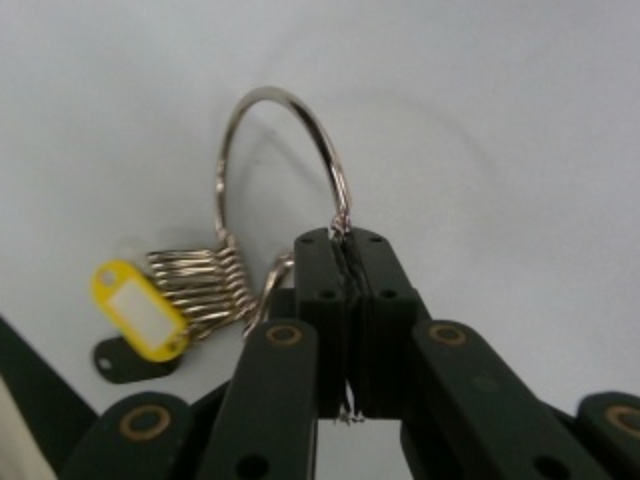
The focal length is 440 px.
How far is the yellow key tag from where the picture was taken? A rough figure will do. Answer in a sentence. If it isn't there, say "none". The distance from the camera to the yellow key tag is 180 millimeters.
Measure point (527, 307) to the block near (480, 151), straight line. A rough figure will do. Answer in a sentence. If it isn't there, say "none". none
Where in the image can you see the dark tag? If it isn't there, say "none". (119, 363)
